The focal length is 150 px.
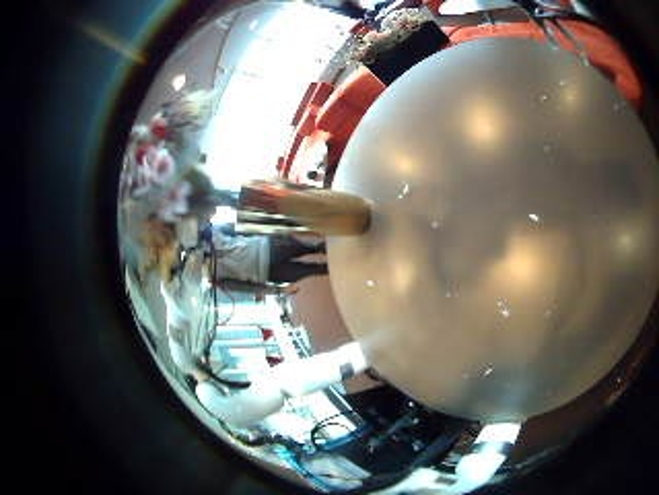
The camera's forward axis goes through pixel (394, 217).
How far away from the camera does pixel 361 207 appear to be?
0.353m

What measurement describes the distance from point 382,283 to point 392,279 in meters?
0.033

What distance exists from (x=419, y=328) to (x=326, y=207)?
292 millimetres

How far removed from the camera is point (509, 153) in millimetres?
185

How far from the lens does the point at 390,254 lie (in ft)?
1.042

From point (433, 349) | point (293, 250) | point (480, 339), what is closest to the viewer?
point (480, 339)

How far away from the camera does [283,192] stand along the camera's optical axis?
224 mm

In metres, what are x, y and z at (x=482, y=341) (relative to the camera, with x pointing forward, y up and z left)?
(0.175, -0.188, -0.134)

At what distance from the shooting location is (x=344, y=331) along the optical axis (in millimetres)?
1565

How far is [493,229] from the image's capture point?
0.642 feet

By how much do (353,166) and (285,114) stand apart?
17.640 feet

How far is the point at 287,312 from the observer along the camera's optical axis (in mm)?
3170

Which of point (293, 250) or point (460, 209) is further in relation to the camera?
point (293, 250)

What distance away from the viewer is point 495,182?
0.199 meters

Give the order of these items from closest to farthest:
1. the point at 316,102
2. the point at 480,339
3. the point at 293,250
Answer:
the point at 480,339 → the point at 293,250 → the point at 316,102

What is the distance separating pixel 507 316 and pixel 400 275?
7.86 inches

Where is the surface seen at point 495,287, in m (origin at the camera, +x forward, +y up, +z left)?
(0.182, -0.098, -0.140)

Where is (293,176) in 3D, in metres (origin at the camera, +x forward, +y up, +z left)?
(2.141, 0.666, 1.632)

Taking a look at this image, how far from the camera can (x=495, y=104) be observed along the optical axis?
0.196 m

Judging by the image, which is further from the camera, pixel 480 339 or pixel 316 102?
pixel 316 102

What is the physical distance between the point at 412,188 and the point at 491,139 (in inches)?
6.50

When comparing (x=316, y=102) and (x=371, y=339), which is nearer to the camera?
(x=371, y=339)

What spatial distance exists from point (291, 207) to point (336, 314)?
2027 mm
